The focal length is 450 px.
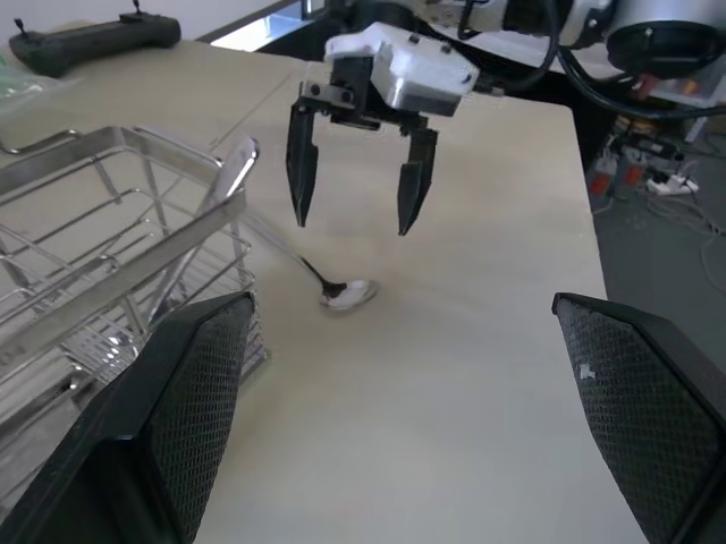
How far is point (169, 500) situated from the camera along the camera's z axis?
6.2 cm

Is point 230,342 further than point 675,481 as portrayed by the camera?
Yes

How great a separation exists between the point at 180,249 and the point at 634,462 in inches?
6.36

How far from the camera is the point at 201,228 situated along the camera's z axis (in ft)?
0.593

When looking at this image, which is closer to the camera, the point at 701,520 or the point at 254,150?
the point at 701,520

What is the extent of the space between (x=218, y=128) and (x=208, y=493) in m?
0.505

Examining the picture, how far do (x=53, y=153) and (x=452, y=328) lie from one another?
0.816ft

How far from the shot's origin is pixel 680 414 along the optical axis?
6.2 centimetres

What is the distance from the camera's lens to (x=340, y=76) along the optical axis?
0.250 metres

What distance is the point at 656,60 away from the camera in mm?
279

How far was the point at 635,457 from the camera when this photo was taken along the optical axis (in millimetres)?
73

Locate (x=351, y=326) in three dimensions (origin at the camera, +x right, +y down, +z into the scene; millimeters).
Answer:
(-9, 38, 310)

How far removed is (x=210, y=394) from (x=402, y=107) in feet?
0.622

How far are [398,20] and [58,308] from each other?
0.233 meters

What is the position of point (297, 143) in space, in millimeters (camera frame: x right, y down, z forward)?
(-40, -78, 274)

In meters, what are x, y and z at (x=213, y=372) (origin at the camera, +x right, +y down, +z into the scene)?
(-0.026, 0.018, 0.078)

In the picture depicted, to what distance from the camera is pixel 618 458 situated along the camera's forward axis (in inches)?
3.07

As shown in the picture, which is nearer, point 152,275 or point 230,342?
point 230,342

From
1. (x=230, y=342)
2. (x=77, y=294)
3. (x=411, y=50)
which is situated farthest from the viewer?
(x=411, y=50)

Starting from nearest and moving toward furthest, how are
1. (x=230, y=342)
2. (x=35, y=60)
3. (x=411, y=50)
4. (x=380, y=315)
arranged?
(x=230, y=342) < (x=411, y=50) < (x=380, y=315) < (x=35, y=60)

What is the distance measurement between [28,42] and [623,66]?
66.2cm

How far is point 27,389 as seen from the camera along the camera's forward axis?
0.242 metres

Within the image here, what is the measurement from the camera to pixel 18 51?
1.807 ft
